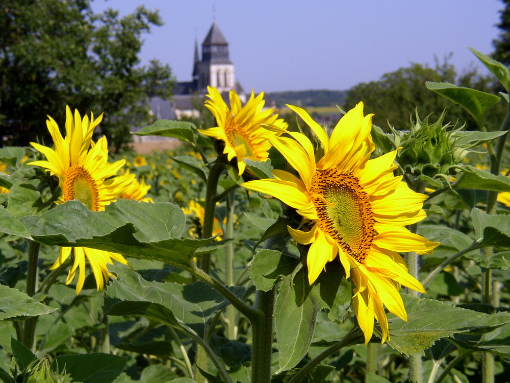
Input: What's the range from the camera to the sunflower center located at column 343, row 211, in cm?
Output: 86.5 cm.
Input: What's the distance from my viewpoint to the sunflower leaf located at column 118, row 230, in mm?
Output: It's roughly 763 mm from the lens.
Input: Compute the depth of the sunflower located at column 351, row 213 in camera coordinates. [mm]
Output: It's roughly 867 mm from the lens.
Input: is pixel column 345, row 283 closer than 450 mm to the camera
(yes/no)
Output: No.
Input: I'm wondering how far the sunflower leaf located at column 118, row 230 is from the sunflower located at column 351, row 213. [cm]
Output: That's roughly 26.3 cm.
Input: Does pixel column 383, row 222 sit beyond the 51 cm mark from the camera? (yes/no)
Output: Yes.
